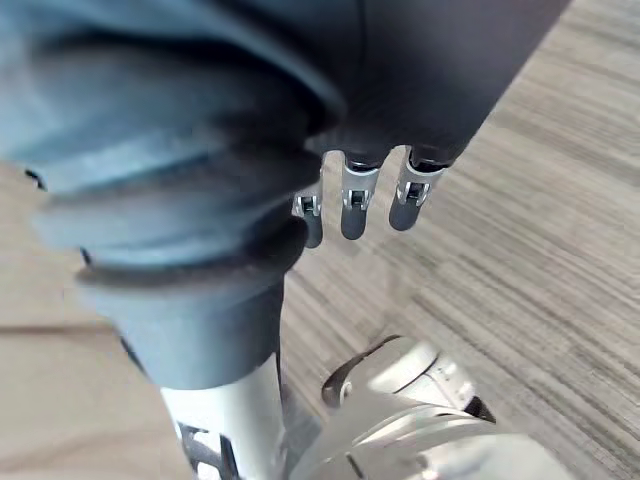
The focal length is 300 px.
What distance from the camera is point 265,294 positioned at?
0.214ft

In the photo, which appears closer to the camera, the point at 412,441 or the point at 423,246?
the point at 412,441

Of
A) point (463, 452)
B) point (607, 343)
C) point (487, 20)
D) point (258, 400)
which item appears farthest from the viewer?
point (607, 343)

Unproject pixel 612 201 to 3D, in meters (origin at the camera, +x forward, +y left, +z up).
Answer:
(0.456, -0.457, 0.077)

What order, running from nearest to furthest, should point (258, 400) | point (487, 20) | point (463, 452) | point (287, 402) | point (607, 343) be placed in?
1. point (487, 20)
2. point (258, 400)
3. point (463, 452)
4. point (607, 343)
5. point (287, 402)

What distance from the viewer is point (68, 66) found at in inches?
1.53

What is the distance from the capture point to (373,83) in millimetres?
60

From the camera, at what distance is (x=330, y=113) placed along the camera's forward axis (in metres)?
0.060

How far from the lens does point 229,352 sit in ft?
0.210

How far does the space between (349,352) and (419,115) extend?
50.6cm

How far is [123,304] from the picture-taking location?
54 mm

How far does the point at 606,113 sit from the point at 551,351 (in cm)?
40.1

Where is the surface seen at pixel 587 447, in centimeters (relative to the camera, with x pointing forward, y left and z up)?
(39.6, -36.8, -26.3)

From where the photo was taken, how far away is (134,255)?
53 mm

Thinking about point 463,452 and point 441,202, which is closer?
point 463,452

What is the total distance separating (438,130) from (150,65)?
0.215 ft

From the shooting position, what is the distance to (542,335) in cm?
44.4

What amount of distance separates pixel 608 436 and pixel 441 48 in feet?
1.883

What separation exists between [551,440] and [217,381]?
0.543 metres

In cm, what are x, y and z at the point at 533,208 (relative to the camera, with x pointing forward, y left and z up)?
(49.0, -35.7, 7.0)

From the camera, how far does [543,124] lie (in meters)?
0.516

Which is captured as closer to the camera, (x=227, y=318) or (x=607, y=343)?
(x=227, y=318)

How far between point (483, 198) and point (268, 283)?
1.823 ft
